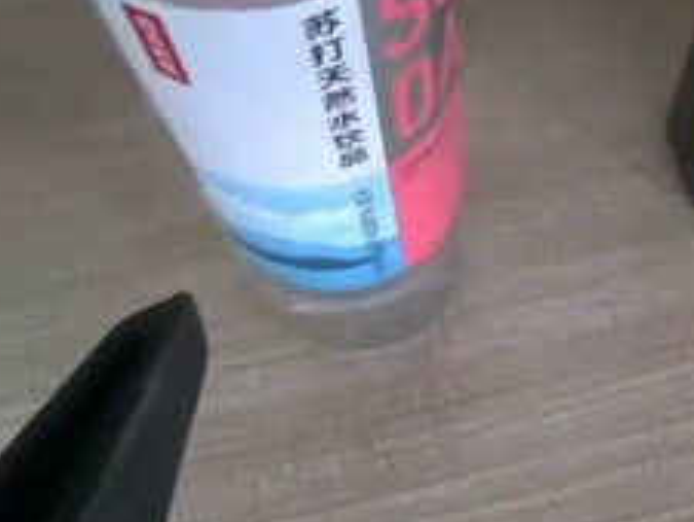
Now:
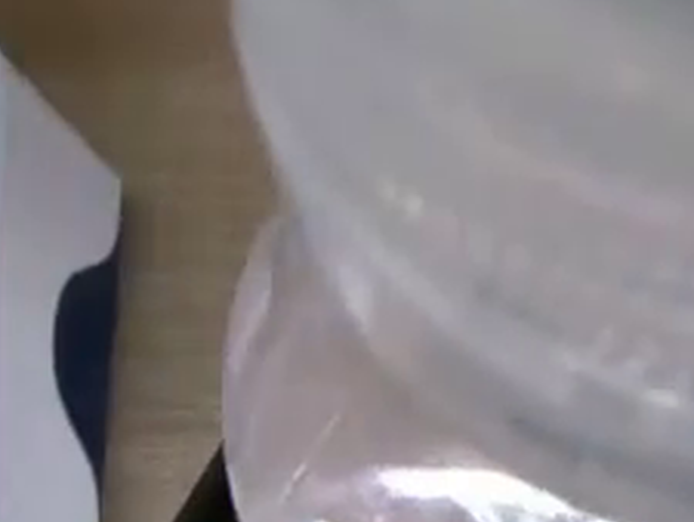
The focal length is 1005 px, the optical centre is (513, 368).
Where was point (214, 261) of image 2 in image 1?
out of view
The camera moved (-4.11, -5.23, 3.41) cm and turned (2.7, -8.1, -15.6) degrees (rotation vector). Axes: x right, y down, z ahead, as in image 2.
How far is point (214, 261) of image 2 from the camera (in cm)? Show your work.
Match in image 1: out of view, so can't triangulate
Depth ~ 26.7 cm
